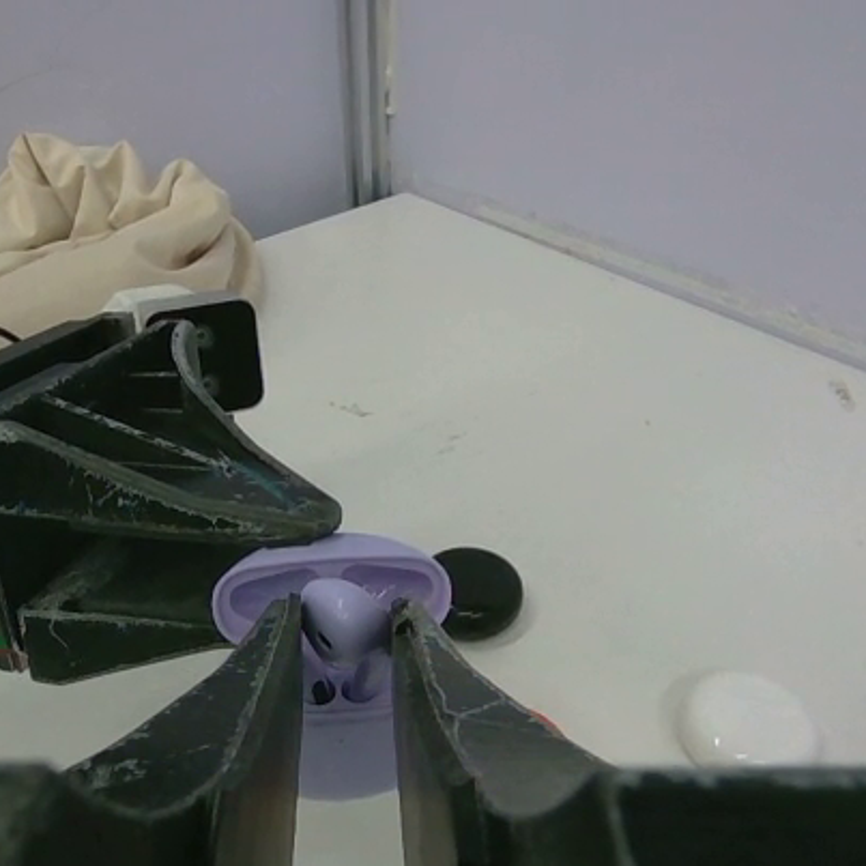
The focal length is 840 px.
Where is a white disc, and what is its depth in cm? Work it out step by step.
Position in the image: (740, 716)
Endpoints: (675, 718), (811, 718)
Span in the image = 811 - 675 = 136 px
Actual span ≈ 4.8 cm
Distance = focal length · actual span / span in the image = 840 · 4.8 / 136 = 29.6 cm
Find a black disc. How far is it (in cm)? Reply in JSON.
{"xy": [478, 585], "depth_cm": 37.0}
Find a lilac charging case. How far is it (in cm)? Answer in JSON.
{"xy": [359, 568], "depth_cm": 16.6}
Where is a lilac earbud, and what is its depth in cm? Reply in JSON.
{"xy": [342, 619], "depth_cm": 14.5}
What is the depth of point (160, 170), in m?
0.647
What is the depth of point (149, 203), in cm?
59.8
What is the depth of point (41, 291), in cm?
47.7
